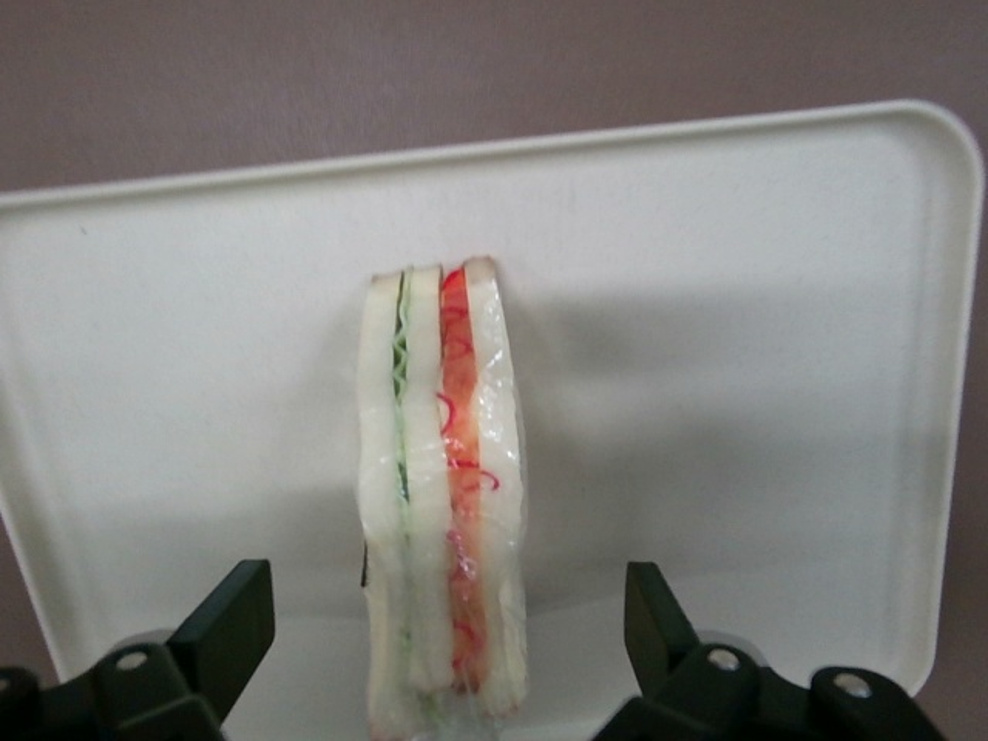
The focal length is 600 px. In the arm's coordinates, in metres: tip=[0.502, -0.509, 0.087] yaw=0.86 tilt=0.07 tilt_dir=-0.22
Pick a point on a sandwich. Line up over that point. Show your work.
Sandwich: at (443, 494)
Where the gripper would land: (454, 553)
Gap right in the image ≈ -0.003 m
Gap up in the image ≈ 0.017 m
Image right, in the arm's axes = (cos(yaw), sin(yaw)) = (cos(0.86), sin(0.86)) = (0.652, 0.758)
Image up, in the arm's axes = (-sin(yaw), cos(yaw)) = (-0.758, 0.652)
Move = gap right × image right + gap up × image up = -0.003 × (0.652, 0.758) + 0.017 × (-0.758, 0.652) = (-0.015, 0.009) m
Goal = tip + move = (0.502, -0.509) + (-0.015, 0.009) = (0.487, -0.500) m
Length of the move = √((-0.015)² + 0.009²) = 0.017 m
Lined up before the move (within 0.02 m)? 0.017 < 0.02, so yes
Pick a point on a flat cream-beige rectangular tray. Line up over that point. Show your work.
Flat cream-beige rectangular tray: at (741, 309)
Where the gripper would land: (454, 553)
Gap right in the image ≈ 0.110 m
Gap up in the image ≈ 0.061 m
Image right, in the arm's axes = (cos(yaw), sin(yaw)) = (cos(0.86), sin(0.86)) = (0.652, 0.758)
Image up, in the arm's axes = (-sin(yaw), cos(yaw)) = (-0.758, 0.652)
Move = gap right × image right + gap up × image up = 0.110 × (0.652, 0.758) + 0.061 × (-0.758, 0.652) = (0.025, 0.123) m
Goal = tip + move = (0.502, -0.509) + (0.025, 0.123) = (0.527, -0.386) m
Length of the move = √(0.025² + 0.123²) = 0.126 m
Lined up before the move (within 0.02 m)? 0.126 ≥ 0.02, so no
